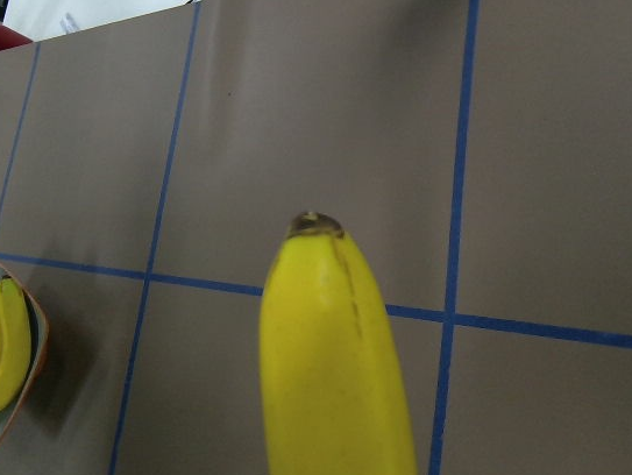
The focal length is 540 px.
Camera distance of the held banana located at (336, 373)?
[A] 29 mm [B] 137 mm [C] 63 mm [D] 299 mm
B

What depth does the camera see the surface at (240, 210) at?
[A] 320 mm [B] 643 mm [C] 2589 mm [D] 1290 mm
B

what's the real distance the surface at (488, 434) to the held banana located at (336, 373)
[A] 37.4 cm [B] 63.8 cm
A

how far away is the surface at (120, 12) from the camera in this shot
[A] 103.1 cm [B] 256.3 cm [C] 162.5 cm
A

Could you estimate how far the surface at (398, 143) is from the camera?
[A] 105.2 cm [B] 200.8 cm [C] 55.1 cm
C

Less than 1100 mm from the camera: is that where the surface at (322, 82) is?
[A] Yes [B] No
A

